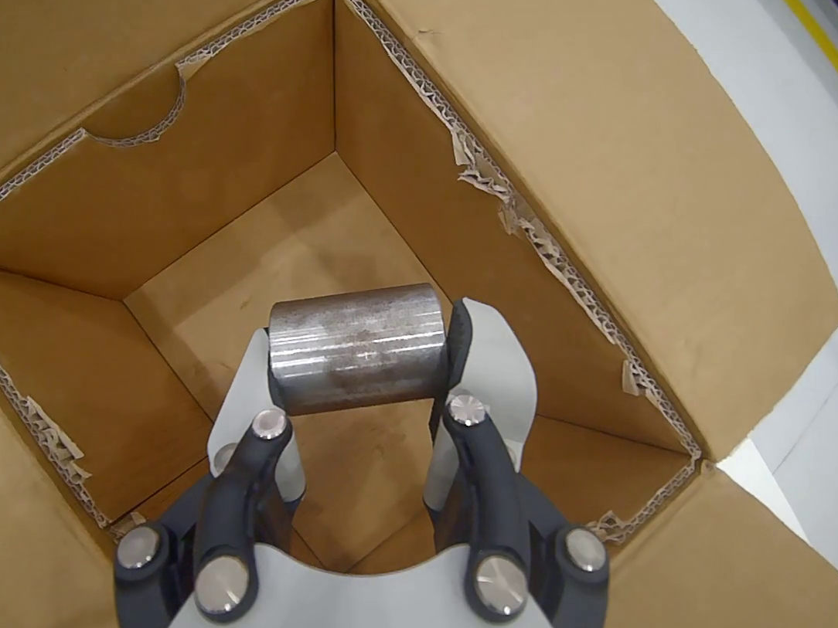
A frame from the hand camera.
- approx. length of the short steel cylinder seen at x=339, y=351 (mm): 49
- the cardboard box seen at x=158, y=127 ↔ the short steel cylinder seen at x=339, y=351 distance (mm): 170
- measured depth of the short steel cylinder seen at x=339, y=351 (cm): 10.3
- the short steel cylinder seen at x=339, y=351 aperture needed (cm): 3.3
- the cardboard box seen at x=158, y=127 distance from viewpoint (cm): 18.7
